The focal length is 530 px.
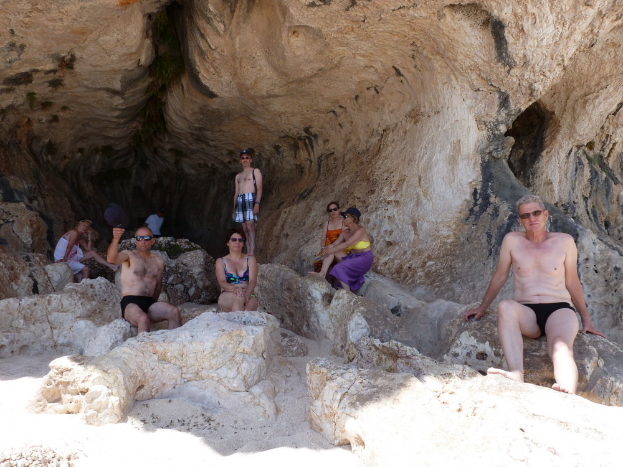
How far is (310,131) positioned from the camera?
696cm

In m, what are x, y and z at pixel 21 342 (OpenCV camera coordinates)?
(-2.12, 0.80, 3.85)

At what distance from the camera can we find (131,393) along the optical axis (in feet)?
9.30

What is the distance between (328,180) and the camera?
22.0 ft

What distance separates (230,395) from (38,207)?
513 centimetres

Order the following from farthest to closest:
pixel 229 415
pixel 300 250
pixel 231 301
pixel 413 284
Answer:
1. pixel 300 250
2. pixel 413 284
3. pixel 231 301
4. pixel 229 415

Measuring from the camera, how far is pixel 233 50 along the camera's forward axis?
223 inches

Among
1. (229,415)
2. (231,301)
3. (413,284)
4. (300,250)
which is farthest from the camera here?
(300,250)

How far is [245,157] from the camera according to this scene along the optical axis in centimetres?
575

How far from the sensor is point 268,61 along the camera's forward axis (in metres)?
5.69

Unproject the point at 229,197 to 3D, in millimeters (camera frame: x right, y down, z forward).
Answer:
(-1442, -642, 9266)

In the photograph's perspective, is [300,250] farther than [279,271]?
Yes

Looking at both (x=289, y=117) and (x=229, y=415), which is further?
(x=289, y=117)

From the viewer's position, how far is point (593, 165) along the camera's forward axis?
5.98m

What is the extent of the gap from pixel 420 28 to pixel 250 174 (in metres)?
2.34

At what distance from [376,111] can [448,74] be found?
1.13 m

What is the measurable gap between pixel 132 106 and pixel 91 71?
3.77 ft

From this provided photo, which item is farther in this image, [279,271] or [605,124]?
[605,124]

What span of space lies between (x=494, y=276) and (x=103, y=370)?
7.52ft

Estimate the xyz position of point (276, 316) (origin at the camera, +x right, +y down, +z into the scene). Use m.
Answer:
(-0.32, 0.76, 4.80)

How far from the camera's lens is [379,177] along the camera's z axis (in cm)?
571

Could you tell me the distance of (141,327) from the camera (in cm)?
368

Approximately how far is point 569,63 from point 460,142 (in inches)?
51.1
